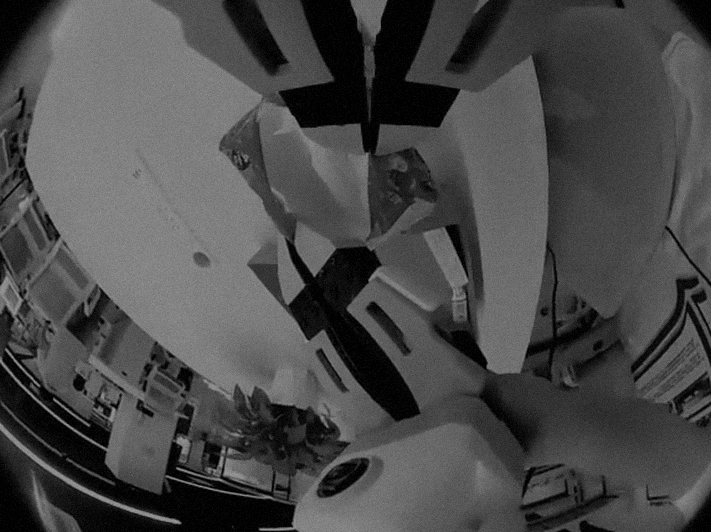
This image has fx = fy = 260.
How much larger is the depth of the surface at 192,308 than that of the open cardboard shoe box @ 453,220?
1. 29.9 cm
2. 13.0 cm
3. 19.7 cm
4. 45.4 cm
1.
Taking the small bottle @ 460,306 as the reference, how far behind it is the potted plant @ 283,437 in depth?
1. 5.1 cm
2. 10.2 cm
2.
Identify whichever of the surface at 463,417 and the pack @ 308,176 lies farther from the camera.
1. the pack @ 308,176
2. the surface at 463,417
1.
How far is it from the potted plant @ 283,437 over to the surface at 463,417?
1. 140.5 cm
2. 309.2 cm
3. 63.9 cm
3.
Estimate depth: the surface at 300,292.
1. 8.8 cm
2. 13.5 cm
2.
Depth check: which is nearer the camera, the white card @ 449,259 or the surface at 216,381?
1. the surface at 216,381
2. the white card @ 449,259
2.
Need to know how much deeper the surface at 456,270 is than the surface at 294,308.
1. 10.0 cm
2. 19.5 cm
2.
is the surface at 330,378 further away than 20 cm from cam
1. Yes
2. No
2.
